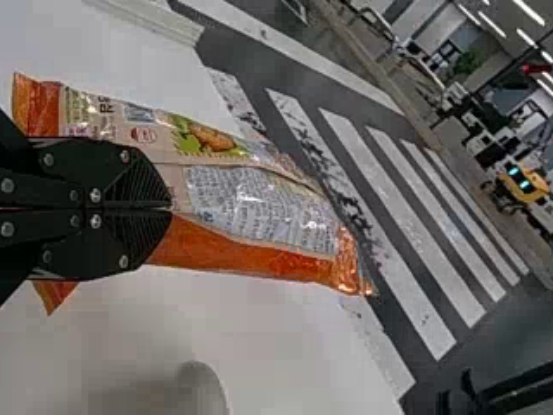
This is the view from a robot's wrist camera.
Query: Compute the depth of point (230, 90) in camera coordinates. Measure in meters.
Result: Roughly 2.54 meters
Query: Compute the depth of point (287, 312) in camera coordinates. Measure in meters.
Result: Roughly 0.45 meters
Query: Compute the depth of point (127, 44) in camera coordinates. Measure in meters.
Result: Roughly 0.60 meters
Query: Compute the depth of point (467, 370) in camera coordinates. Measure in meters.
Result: Roughly 2.22 meters
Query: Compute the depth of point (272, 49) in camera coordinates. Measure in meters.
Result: Roughly 3.74 meters
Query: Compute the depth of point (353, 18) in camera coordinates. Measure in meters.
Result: Roughly 8.15 meters
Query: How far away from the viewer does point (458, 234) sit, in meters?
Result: Roughly 3.94 meters
